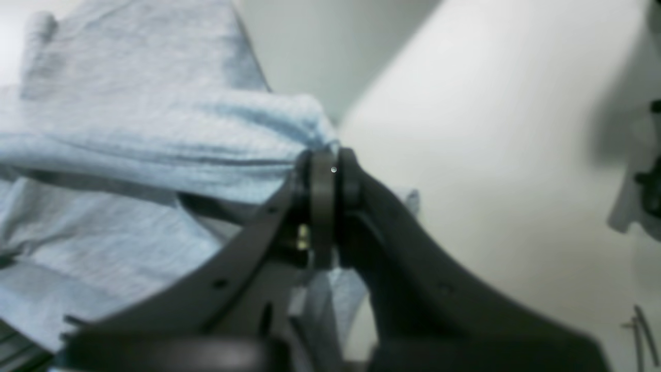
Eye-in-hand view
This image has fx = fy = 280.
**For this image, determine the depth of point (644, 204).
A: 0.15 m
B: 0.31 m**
A: 0.15 m

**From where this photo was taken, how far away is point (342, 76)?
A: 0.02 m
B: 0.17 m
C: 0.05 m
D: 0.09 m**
B: 0.17 m

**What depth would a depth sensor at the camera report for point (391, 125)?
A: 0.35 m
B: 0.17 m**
B: 0.17 m

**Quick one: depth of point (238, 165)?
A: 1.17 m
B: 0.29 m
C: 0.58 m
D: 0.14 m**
D: 0.14 m

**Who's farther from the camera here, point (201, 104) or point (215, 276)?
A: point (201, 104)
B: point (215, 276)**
A: point (201, 104)

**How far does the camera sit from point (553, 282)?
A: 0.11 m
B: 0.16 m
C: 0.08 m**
B: 0.16 m

